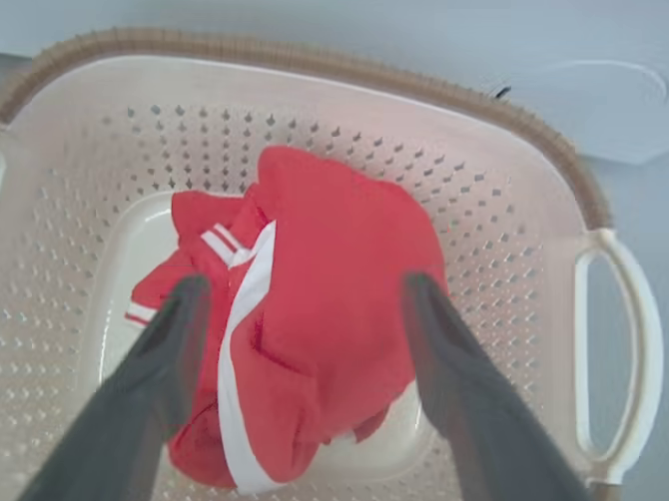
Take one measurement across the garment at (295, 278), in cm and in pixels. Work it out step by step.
True size ≈ 19.3 cm
Edges: (212, 484), (342, 164)
Apparent size = √((342 - 212)² + (484 - 164)²) = 345 px
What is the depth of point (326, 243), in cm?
24.2
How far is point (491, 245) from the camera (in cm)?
30.9
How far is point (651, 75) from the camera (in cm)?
28.7
